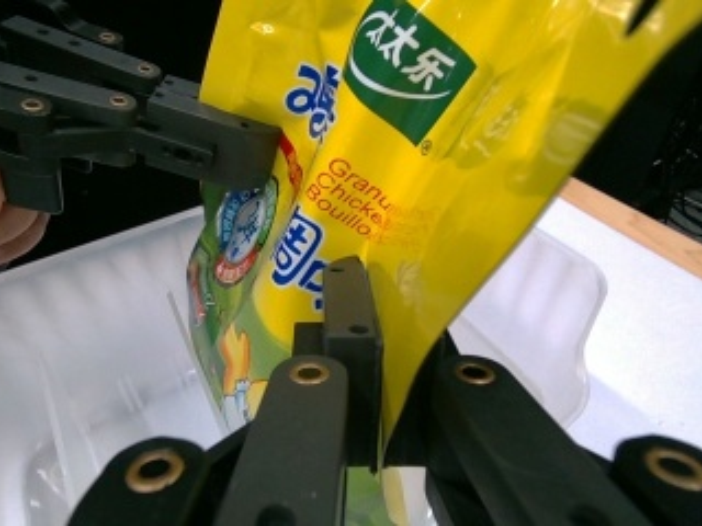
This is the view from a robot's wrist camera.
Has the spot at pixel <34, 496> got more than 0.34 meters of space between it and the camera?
nope

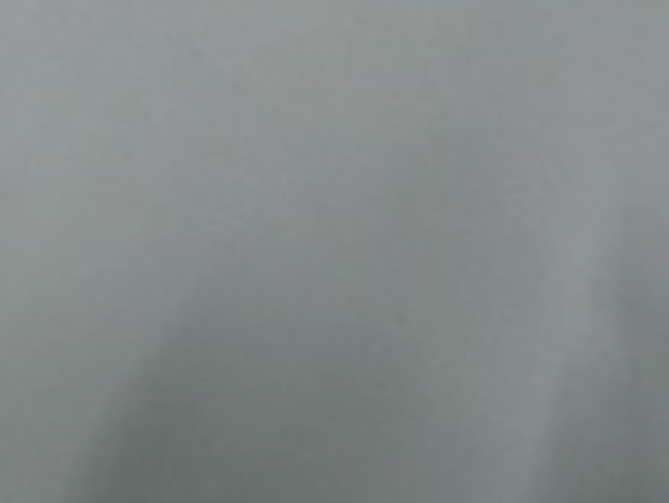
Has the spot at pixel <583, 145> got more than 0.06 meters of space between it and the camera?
yep

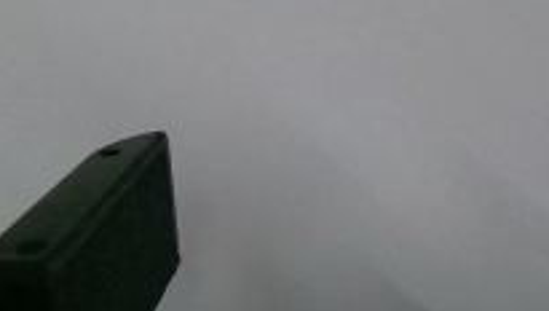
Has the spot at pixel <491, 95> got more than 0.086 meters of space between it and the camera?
yep

